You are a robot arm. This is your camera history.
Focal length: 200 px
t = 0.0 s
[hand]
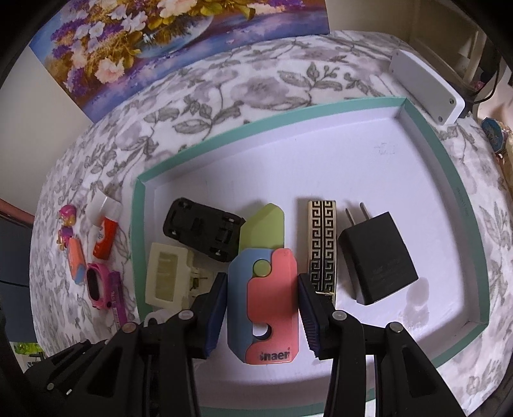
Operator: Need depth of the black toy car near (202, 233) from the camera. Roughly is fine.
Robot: The depth of the black toy car near (202, 233) is 139mm.
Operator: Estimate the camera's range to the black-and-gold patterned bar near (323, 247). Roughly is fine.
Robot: The black-and-gold patterned bar near (323, 247) lies at roughly 124mm from the camera.
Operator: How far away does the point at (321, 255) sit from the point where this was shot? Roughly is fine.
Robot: The depth of the point at (321, 255) is 123mm.
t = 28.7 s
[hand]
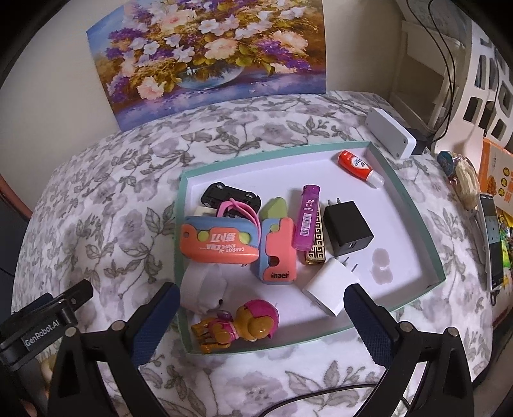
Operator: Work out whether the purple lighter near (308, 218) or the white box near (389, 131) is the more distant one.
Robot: Of the two, the purple lighter near (308, 218) and the white box near (389, 131), the farther is the white box.
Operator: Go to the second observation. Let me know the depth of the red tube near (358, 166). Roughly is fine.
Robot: Looking through the camera, the red tube near (358, 166) is about 240mm away.
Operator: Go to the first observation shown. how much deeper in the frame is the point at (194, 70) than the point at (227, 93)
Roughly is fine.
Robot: The point at (194, 70) is farther from the camera than the point at (227, 93) by 43mm.
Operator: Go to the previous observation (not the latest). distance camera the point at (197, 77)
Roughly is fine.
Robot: Judging by eye, the point at (197, 77) is 242mm from the camera.
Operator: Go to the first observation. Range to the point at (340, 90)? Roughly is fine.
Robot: The picture puts the point at (340, 90) at a depth of 174mm.
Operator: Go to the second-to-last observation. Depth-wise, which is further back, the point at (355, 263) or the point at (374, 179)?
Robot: As for the point at (355, 263) and the point at (374, 179), the farther away is the point at (374, 179).
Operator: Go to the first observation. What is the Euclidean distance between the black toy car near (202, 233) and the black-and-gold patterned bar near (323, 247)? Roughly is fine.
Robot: Going straight from the black toy car near (202, 233) to the black-and-gold patterned bar near (323, 247) covers 84mm.
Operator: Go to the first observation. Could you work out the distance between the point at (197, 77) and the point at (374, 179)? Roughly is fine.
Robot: Taking depth into account, the point at (197, 77) and the point at (374, 179) are 302mm apart.
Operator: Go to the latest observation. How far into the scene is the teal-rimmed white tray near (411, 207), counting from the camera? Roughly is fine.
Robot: The teal-rimmed white tray near (411, 207) has a depth from the camera of 197mm.
